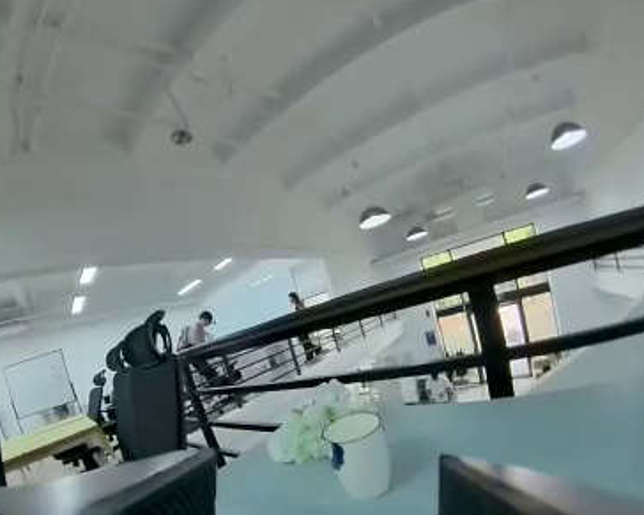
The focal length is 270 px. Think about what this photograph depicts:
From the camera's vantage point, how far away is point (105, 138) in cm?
263.5

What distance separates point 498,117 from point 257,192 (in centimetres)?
429.9

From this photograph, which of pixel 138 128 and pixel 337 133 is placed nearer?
pixel 138 128

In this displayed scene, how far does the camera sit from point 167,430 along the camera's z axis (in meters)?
0.598

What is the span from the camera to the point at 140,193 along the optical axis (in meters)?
2.954

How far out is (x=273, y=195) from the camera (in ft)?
16.201

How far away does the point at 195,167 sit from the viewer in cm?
370.6

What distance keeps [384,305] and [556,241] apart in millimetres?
403

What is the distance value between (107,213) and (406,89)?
4093 millimetres

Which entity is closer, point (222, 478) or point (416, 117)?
point (222, 478)

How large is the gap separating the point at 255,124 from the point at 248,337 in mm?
3541

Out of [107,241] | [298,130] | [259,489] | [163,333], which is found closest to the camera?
[259,489]

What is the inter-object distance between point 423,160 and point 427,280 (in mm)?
5124

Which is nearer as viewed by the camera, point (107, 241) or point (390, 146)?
point (107, 241)

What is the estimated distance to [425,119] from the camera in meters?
4.185

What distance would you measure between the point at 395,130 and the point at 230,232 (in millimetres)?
3092

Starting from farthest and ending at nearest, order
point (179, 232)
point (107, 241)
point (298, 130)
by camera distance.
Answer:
point (298, 130) → point (179, 232) → point (107, 241)

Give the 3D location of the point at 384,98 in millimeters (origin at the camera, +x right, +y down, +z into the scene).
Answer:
(882, -2327, 3748)

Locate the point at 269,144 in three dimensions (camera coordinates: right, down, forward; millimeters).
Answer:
(-789, -1774, 4154)

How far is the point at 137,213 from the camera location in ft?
9.342

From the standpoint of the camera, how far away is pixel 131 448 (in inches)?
34.72

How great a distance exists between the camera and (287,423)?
1.293ft

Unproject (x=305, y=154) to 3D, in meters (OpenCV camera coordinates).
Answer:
(-0.279, -1.759, 4.628)
